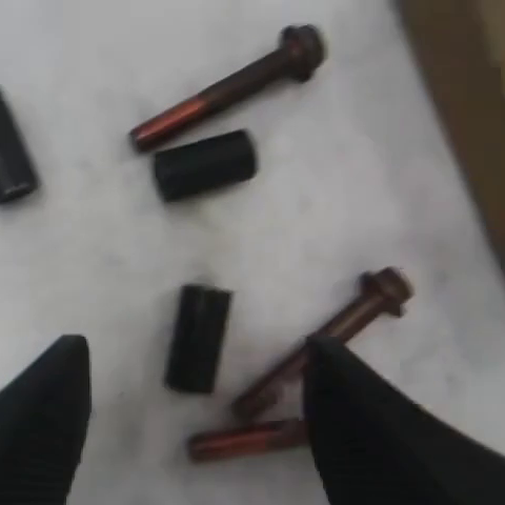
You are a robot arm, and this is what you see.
Prompt: What's the grasp width for the sleeves? Use centimetres.
Response: approximately 1.7 cm

Prompt: Give the true size of the sleeves along its longest axis. Use centimetres.
Response: approximately 3.6 cm

Prompt: What depth does the camera see the bolts at? Use centimetres.
Response: approximately 17.9 cm

